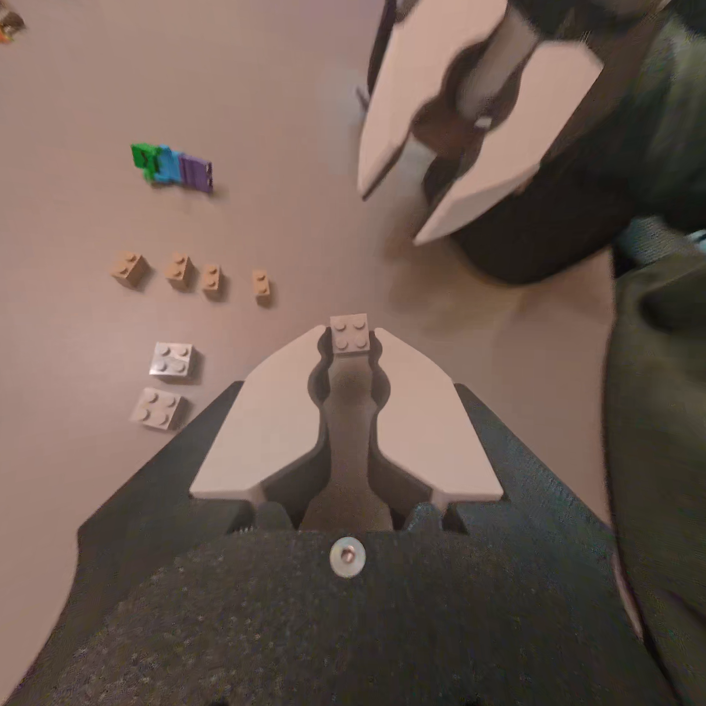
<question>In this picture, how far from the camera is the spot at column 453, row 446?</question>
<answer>0.073 meters</answer>
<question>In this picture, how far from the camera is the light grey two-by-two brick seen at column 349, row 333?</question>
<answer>0.127 meters</answer>
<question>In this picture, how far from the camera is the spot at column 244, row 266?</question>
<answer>0.177 meters</answer>
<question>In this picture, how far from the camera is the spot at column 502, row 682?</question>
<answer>0.038 meters</answer>
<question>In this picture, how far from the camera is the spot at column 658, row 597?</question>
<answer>0.151 meters</answer>
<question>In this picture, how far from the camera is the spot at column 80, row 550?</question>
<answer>0.105 meters</answer>
